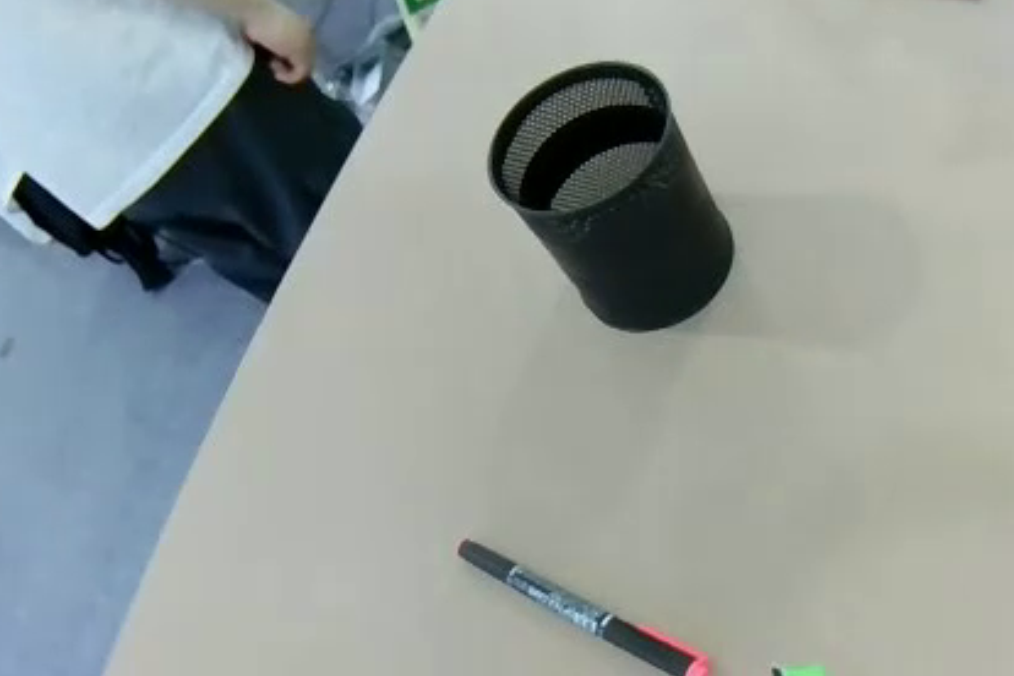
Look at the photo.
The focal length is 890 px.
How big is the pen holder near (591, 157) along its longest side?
That's around 128 mm.
